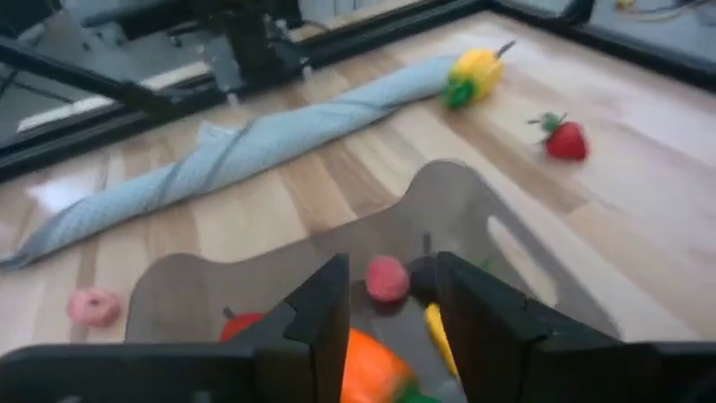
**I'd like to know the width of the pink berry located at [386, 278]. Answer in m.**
0.028 meters

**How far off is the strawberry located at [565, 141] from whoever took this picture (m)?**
0.302 meters

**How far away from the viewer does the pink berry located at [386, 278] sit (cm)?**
23.6 centimeters

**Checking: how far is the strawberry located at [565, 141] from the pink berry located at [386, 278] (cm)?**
19.6 centimeters

